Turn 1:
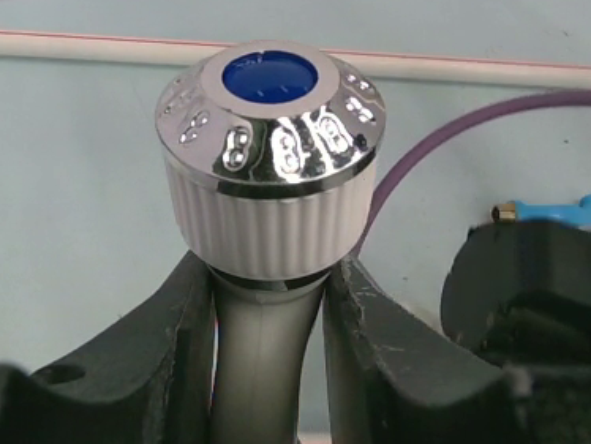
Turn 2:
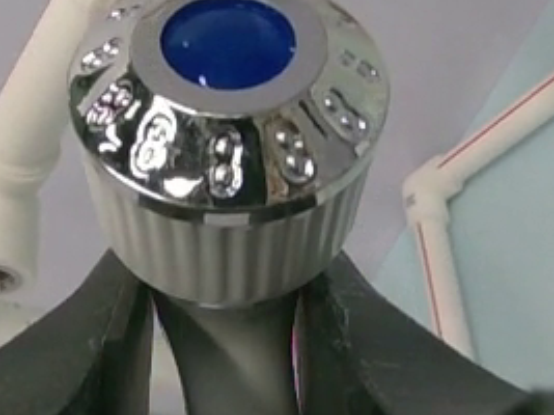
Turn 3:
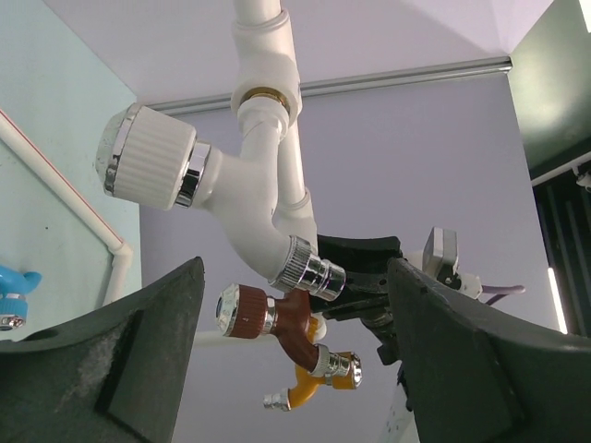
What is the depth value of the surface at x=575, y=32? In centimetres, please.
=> 161.0 centimetres.
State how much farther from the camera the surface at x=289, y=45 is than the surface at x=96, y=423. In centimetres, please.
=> 13.8 centimetres.
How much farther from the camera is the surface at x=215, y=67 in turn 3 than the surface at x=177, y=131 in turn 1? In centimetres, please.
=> 70.7 centimetres.
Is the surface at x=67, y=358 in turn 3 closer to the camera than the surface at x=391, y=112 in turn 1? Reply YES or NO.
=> YES.
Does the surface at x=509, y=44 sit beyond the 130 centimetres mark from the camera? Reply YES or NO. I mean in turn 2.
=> NO.
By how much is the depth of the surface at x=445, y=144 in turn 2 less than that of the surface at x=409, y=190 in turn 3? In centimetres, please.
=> 18.8 centimetres.
